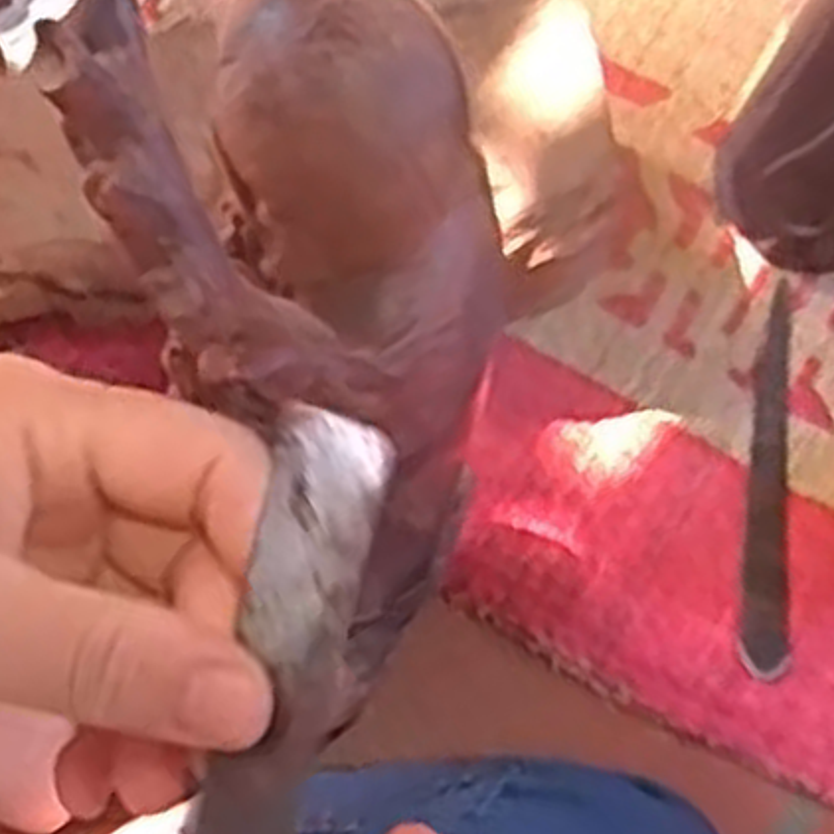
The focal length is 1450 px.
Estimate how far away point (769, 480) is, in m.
0.686
